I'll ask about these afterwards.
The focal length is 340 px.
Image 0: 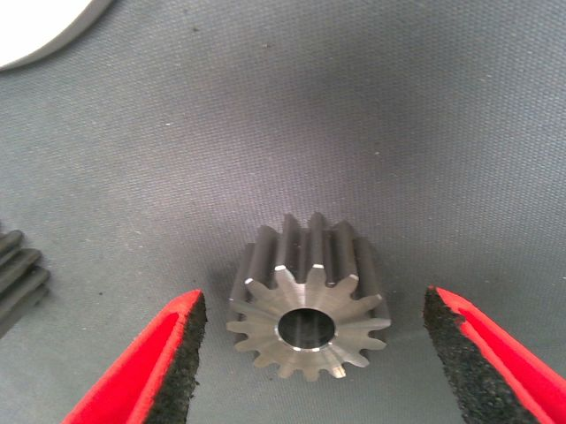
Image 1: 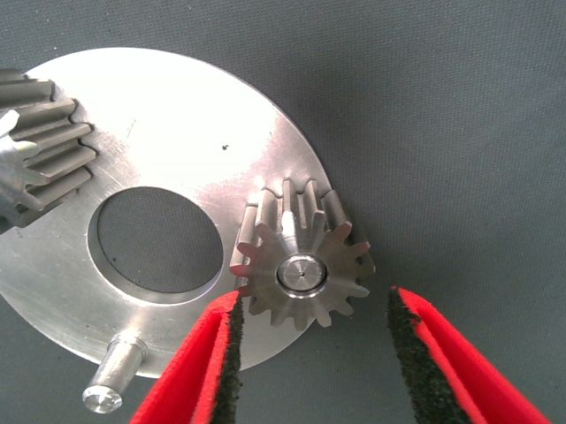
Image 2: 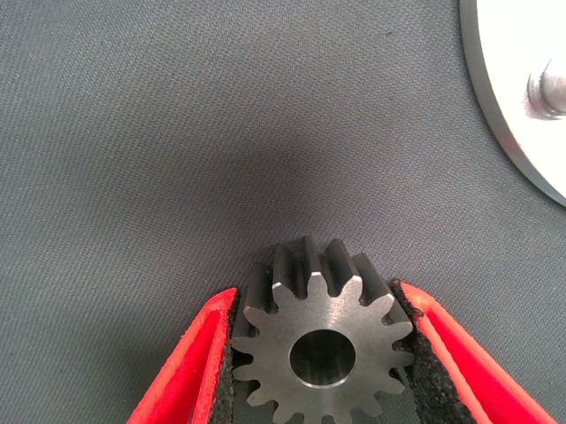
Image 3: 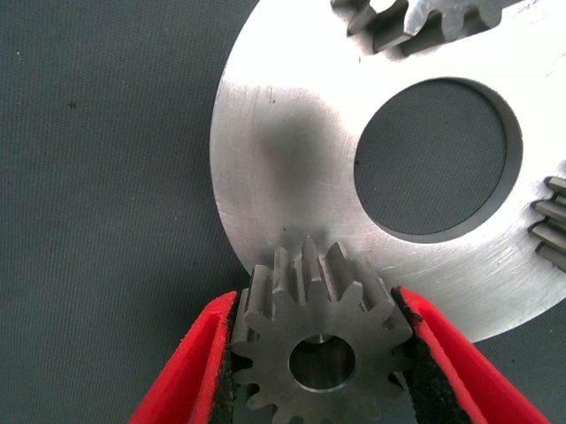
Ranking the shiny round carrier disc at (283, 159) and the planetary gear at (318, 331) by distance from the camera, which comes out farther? shiny round carrier disc
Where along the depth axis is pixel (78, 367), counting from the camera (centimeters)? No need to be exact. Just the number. 13
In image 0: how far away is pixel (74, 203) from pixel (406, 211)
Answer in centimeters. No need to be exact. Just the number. 10
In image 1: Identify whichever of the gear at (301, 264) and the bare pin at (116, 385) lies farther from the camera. bare pin
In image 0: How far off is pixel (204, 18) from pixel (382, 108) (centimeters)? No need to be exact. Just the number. 5
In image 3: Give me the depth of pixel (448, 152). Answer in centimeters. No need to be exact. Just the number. 11
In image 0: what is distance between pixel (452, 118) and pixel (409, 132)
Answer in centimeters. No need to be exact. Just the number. 1
